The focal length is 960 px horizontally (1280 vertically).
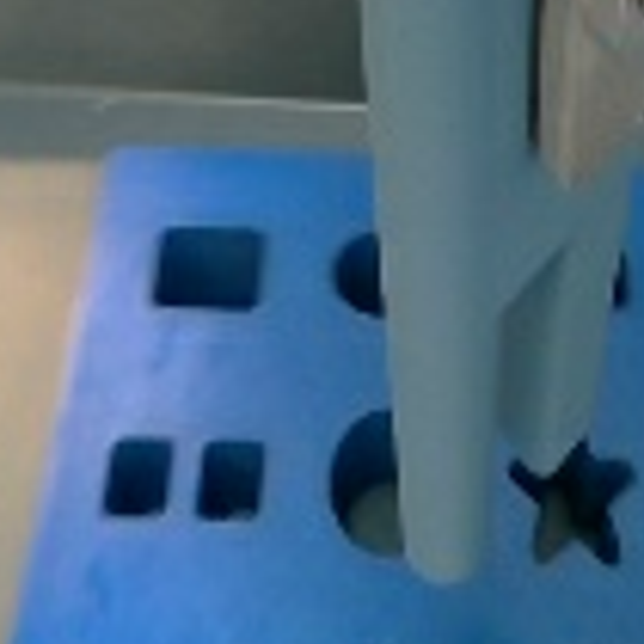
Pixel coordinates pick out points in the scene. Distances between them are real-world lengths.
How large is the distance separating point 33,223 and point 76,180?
0.024 metres

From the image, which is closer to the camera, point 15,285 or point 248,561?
point 248,561

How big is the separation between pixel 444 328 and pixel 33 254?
0.333 metres

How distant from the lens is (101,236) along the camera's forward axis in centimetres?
39.8

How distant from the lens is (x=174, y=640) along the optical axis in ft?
1.088

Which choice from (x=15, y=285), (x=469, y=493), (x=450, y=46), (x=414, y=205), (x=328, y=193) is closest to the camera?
(x=450, y=46)

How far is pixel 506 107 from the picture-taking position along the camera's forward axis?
5.31 inches

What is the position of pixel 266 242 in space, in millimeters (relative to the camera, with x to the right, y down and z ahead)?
(-21, -24, 391)

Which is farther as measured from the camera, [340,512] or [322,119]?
[322,119]

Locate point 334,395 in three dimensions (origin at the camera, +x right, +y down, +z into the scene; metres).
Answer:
(0.006, 0.020, 0.361)

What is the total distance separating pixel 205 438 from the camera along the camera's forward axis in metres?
0.359

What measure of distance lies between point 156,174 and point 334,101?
0.354ft

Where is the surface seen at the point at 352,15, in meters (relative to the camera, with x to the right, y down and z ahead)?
(0.015, -0.110, 0.454)

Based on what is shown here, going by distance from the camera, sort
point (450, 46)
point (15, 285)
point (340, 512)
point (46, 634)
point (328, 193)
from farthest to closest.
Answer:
1. point (15, 285)
2. point (328, 193)
3. point (340, 512)
4. point (46, 634)
5. point (450, 46)

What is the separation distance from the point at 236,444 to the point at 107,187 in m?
0.105

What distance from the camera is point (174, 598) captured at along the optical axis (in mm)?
337

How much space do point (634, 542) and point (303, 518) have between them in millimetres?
116

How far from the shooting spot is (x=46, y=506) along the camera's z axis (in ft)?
1.162

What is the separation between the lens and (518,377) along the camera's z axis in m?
0.209

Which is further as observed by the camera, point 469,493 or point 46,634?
point 46,634

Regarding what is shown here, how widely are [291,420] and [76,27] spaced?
0.677ft

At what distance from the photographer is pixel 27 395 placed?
430 mm

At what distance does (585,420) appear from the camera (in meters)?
0.226
